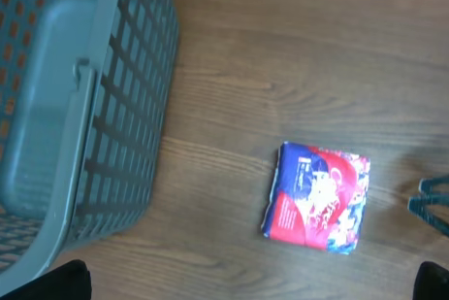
what depth is the snack packet at

40.9 centimeters

Would you mind estimating how wide the snack packet is?

12.2 centimeters

